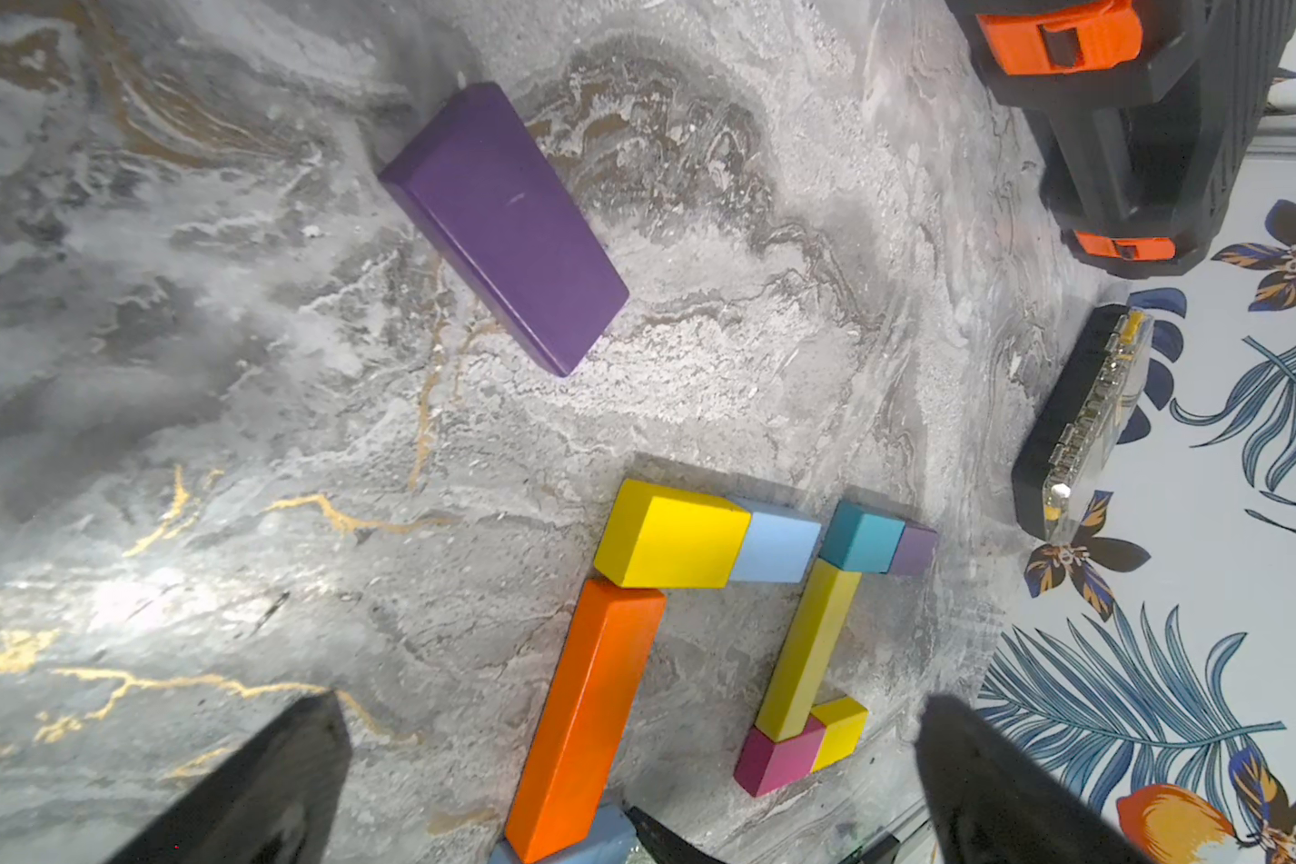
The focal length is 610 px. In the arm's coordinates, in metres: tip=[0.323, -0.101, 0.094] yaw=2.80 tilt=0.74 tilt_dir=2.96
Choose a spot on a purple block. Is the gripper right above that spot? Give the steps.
Purple block: pixel (471, 177)
Spot straight below the gripper: (410, 512)
Gap right in the picture ~ 0.016 m
Gap up in the picture ~ 0.075 m
Picture right, in the arm's axes = (cos(yaw), sin(yaw)) = (cos(2.80), sin(2.80)) = (-0.942, 0.335)
Picture up, in the arm's axes = (-sin(yaw), cos(yaw)) = (-0.335, -0.942)
Move = gap right * picture right + gap up * picture up = 0.016 * (-0.942, 0.335) + 0.075 * (-0.335, -0.942) = (-0.040, -0.065) m
Goal = tip + move = (0.323, -0.101) + (-0.040, -0.065) = (0.283, -0.166) m
Length of the move = sqrt((-0.040)**2 + (-0.065)**2) = 0.076 m
Lined up (within 0.02 m)? 0.076 >= 0.02, so no
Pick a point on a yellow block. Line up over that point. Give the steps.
Yellow block: pixel (671, 541)
Spot straight below the gripper: (410, 512)
Gap right in the picture ~ 0.079 m
Gap up in the picture ~ -0.036 m
Picture right, in the arm's axes = (cos(yaw), sin(yaw)) = (cos(2.80), sin(2.80)) = (-0.942, 0.335)
Picture up, in the arm's axes = (-sin(yaw), cos(yaw)) = (-0.335, -0.942)
Move = gap right * picture right + gap up * picture up = 0.079 * (-0.942, 0.335) + (-0.036) * (-0.335, -0.942) = (-0.062, 0.060) m
Goal = tip + move = (0.323, -0.101) + (-0.062, 0.060) = (0.261, -0.041) m
Length of the move = sqrt((-0.062)**2 + 0.060**2) = 0.086 m
Lined up already (within 0.02 m)? 0.086 >= 0.02, so no
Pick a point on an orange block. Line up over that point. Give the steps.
Orange block: pixel (617, 616)
Spot straight below the gripper: (410, 512)
Gap right in the picture ~ 0.056 m
Gap up in the picture ~ -0.052 m
Picture right, in the arm's axes = (cos(yaw), sin(yaw)) = (cos(2.80), sin(2.80)) = (-0.942, 0.335)
Picture up, in the arm's axes = (-sin(yaw), cos(yaw)) = (-0.335, -0.942)
Move = gap right * picture right + gap up * picture up = 0.056 * (-0.942, 0.335) + (-0.052) * (-0.335, -0.942) = (-0.035, 0.068) m
Goal = tip + move = (0.323, -0.101) + (-0.035, 0.068) = (0.288, -0.033) m
Length of the move = sqrt((-0.035)**2 + 0.068**2) = 0.076 m
Lined up already (within 0.02 m)? 0.076 >= 0.02, so no
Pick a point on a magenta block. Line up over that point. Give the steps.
Magenta block: pixel (774, 764)
Spot straight below the gripper: (410, 512)
Gap right in the picture ~ 0.161 m
Gap up in the picture ~ -0.200 m
Picture right, in the arm's axes = (cos(yaw), sin(yaw)) = (cos(2.80), sin(2.80)) = (-0.942, 0.335)
Picture up, in the arm's axes = (-sin(yaw), cos(yaw)) = (-0.335, -0.942)
Move = gap right * picture right + gap up * picture up = 0.161 * (-0.942, 0.335) + (-0.200) * (-0.335, -0.942) = (-0.085, 0.242) m
Goal = tip + move = (0.323, -0.101) + (-0.085, 0.242) = (0.238, 0.141) m
Length of the move = sqrt((-0.085)**2 + 0.242**2) = 0.256 m
Lined up already (within 0.02 m)? 0.256 >= 0.02, so no
